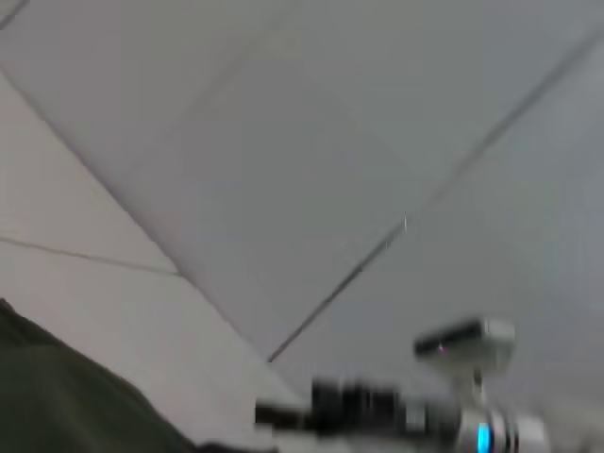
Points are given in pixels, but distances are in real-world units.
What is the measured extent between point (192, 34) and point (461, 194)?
0.491m

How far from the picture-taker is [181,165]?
0.905m

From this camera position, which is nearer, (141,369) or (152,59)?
(141,369)

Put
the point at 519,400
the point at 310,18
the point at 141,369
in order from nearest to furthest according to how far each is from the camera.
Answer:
the point at 141,369, the point at 519,400, the point at 310,18

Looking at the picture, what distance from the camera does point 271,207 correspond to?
2.831 ft

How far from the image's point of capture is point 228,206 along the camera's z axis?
2.885 feet

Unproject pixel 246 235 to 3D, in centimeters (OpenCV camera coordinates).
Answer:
(-7.4, 0.8, 86.8)

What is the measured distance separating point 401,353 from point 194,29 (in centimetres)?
59.3

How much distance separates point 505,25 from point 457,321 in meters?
0.418

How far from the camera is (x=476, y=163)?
0.799m

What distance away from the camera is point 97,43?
96.3cm

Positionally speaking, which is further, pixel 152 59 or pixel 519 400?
pixel 152 59

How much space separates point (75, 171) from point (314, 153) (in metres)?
0.357

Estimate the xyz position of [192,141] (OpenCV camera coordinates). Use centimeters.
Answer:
(-16.3, -14.1, 90.5)

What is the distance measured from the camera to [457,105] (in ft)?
2.672

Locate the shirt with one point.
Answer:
[57, 401]

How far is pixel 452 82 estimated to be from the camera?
82.0cm

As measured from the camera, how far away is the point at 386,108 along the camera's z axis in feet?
2.748
